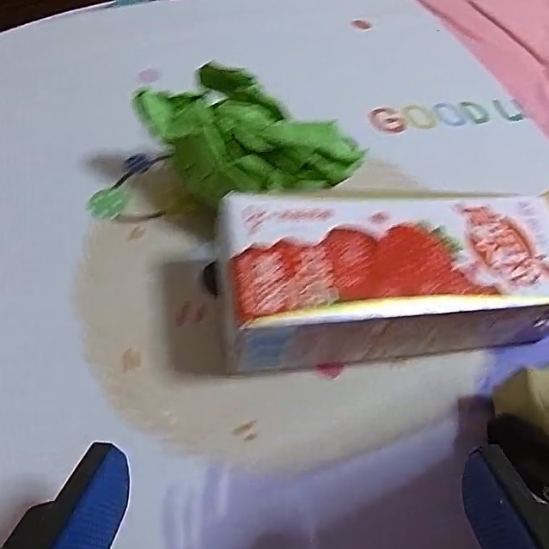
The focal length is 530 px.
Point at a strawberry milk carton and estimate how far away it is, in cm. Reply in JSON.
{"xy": [326, 279], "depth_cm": 15.6}
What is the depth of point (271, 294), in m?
0.150
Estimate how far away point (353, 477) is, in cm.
16.9
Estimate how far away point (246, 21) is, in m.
0.300
